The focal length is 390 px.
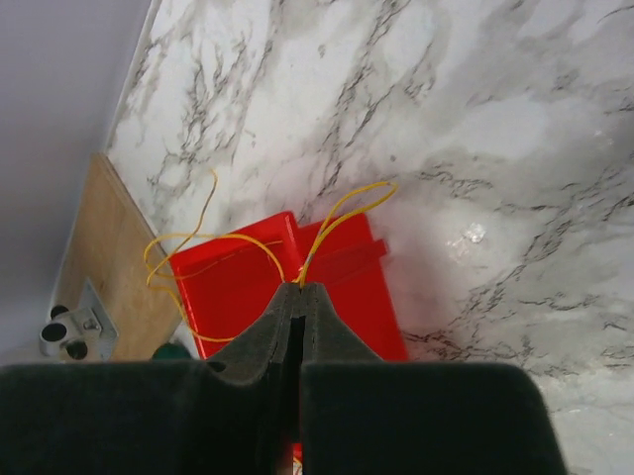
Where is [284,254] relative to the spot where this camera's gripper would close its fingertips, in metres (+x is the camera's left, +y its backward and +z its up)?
(0.012, -0.051, 0.012)

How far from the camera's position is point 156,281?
419mm

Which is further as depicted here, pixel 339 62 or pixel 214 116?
pixel 214 116

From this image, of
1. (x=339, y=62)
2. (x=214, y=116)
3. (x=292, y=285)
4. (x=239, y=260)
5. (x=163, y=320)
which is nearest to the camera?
(x=292, y=285)

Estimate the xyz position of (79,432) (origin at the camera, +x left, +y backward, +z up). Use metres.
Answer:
(0.019, -0.030, -0.015)

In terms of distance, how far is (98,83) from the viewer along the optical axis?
0.40 m

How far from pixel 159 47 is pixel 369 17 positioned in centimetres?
22.3

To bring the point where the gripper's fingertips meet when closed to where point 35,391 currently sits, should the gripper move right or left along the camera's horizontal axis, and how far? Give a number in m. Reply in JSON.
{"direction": "left", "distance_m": 0.018}

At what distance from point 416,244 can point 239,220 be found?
0.527 ft

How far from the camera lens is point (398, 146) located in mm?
228

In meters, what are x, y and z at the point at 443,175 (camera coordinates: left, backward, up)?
(-0.068, -0.215, 0.035)

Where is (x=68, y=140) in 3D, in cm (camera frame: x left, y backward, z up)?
(28.5, -43.7, 11.3)

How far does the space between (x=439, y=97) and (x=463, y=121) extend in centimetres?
1.9

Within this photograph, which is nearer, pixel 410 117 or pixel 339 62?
pixel 410 117

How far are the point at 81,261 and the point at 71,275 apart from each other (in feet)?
0.19

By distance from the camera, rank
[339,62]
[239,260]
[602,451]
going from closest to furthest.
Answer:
[602,451]
[339,62]
[239,260]

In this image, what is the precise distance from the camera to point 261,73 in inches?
11.13

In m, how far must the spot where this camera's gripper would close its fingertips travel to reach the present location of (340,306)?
0.06

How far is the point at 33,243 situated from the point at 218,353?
61.8cm

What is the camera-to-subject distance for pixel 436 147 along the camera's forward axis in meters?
0.21

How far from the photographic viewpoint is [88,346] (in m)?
0.52

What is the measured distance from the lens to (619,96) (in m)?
0.16

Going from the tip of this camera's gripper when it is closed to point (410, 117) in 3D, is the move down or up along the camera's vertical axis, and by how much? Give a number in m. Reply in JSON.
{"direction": "up", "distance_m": 0.089}

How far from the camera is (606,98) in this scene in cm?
16.4

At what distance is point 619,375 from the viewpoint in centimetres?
18.2

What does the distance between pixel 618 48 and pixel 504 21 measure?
4.9 centimetres

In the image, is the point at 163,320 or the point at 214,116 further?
the point at 163,320
